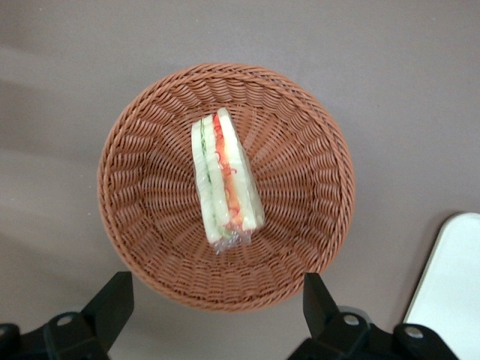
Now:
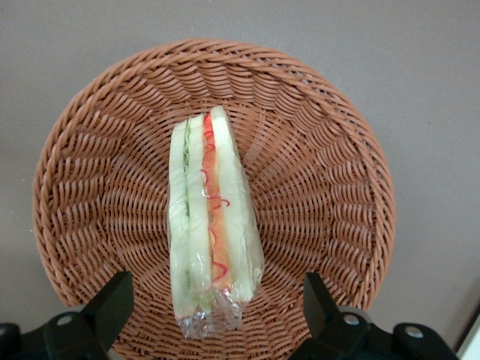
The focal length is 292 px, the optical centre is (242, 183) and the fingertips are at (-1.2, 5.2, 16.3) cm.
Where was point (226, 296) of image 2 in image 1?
[239, 227]
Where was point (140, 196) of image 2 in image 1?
[170, 179]
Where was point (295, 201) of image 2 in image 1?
[284, 172]
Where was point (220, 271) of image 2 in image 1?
[234, 213]
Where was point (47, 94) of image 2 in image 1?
[96, 110]
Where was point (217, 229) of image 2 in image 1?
[230, 187]
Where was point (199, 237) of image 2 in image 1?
[219, 192]
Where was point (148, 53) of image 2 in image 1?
[172, 76]
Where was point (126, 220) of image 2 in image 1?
[160, 197]
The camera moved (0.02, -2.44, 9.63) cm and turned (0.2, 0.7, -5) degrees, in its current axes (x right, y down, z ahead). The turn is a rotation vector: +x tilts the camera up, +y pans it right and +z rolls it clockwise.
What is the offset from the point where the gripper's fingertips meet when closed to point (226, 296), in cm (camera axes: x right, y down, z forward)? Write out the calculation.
In image 1: (239, 227)
Lens distortion: small
With the camera's turn undone = (239, 227) rotated by (-0.2, -0.7, 5) degrees = (232, 227)
Shift in y = 227 − 296 = -69 px
Pixels from centre = 227 − 183 = 44 px
Depth = (focal length × move down − pixels from centre × move ahead) / shift = (292 × (-2.44) − 44 × 9.63) / (-69) = (-712.48 − 423.72) / (-69) = -1136.2 / (-69) = 16.5 cm
Right of the camera = (x − centre x) × depth / focal length = (226 − 242) × 16.5 / 292 = -0.9 cm
Down from the camera = (y − centre y) × depth / focal length = (296 − 183) × 16.5 / 292 = 6.4 cm
Offset = (right, down, depth) − fingertips = (-0.9, 6.4, 16.5) − (-1.2, 5.2, 16.3) = (0.3, 1.2, 0.2) cm
If I closed now, would that point be between the fingertips? maybe
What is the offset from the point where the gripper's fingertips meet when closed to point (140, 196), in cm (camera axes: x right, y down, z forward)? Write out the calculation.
In image 1: (170, 179)
Lens distortion: small
With the camera's turn undone = (170, 179) rotated by (-0.2, -0.7, 5) degrees = (167, 174)
Shift in x = 167 − 140 = 27 px
Pixels from centre = 167 − 242 = -75 px
Depth = (focal length × move right − pixels from centre × move ahead) / shift = (292 × 0.02 − (-75) × 9.63) / 27 = (5.84 − (-722.25)) / 27 = 728.09 / 27 = 27.0 cm
Right of the camera = (x − centre x) × depth / focal length = (140 − 242) × 27.0 / 292 = -9.4 cm
Down from the camera = (y − centre y) × depth / focal length = (196 − 183) × 27.0 / 292 = 1.2 cm
Offset = (right, down, depth) − fingertips = (-9.4, 1.2, 27.0) − (-1.2, 5.2, 16.3) = (-8.2, -4.0, 10.7) cm
If I closed now, would that point be between the fingertips? no
